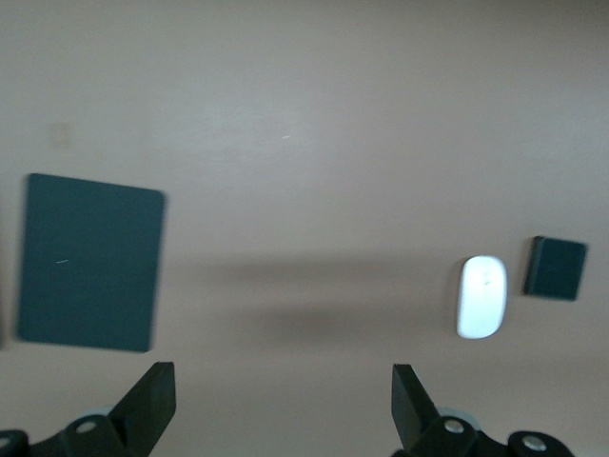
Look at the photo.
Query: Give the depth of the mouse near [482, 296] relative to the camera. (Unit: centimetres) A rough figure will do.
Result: 49 cm, roughly.
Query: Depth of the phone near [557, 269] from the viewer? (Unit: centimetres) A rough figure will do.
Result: Approximately 50 cm.
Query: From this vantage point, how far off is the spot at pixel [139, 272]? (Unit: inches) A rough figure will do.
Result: Somewhere near 18 in.
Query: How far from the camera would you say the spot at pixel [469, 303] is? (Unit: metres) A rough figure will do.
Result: 0.49 m.
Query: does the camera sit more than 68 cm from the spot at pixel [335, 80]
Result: Nope.
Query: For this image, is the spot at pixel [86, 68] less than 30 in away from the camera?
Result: Yep.
